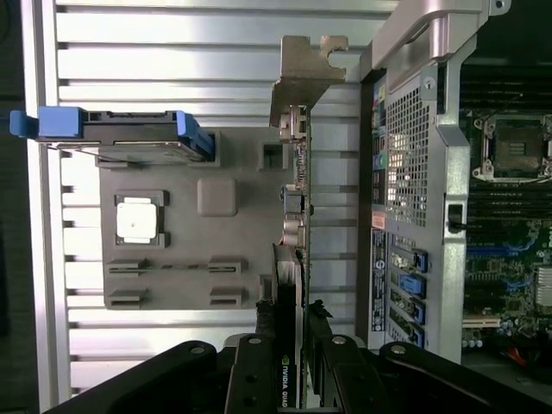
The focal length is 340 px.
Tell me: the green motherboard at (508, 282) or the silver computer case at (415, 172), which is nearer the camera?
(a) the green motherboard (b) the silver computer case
b
